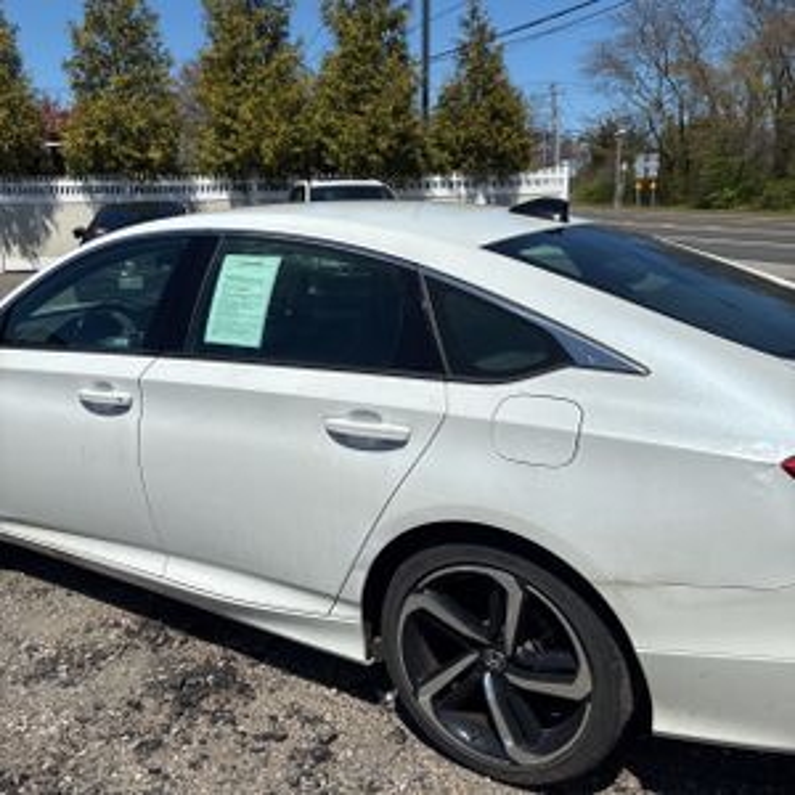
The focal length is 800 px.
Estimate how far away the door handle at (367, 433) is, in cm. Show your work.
Edge pixels: (325, 431), (410, 431)
Physical size ≈ 21.1 cm
Apparent size = 410 - 325 = 85 px
Distance from the camera = focal length · physical size / apparent size = 800 · 21.1 / 85 = 198.6 cm
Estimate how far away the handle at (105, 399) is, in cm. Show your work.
Edge pixels: (78, 391), (131, 408)
Physical size ≈ 16.9 cm
Apparent size = √((131 - 78)² + (408 - 391)²) = 56 px
Distance from the camera = focal length · physical size / apparent size = 800 · 16.9 / 56 = 241.4 cm
